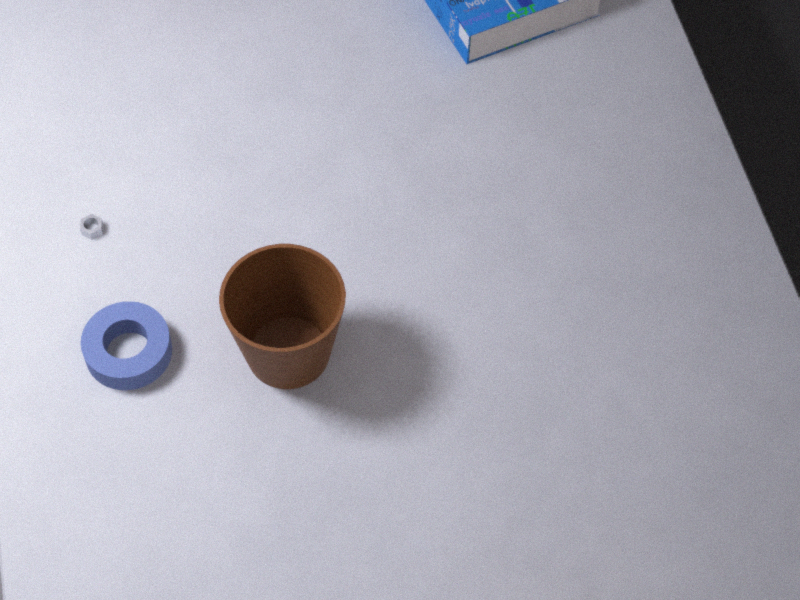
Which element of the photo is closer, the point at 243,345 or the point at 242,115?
the point at 243,345

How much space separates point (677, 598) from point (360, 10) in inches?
22.00

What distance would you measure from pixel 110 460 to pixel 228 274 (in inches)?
6.06

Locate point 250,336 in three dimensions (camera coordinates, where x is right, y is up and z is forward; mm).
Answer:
(-108, -26, 1042)

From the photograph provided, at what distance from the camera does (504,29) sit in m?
1.18

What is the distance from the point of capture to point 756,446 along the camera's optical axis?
101.4 cm

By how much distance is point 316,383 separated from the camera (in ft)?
3.39

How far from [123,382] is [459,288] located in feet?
0.84

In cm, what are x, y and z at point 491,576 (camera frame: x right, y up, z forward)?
(6.1, -18.4, 96.1)

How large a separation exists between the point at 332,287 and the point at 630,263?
23.9 cm

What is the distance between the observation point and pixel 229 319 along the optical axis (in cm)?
98.2

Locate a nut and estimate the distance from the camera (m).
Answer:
[88,222], 1.099 m

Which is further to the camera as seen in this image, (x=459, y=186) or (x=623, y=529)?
(x=459, y=186)

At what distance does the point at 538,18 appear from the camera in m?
1.19

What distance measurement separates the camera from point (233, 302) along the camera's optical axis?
1.00 m

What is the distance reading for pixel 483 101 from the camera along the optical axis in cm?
117.0

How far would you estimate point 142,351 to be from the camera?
1.02 metres

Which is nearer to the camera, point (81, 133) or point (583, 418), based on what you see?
point (583, 418)
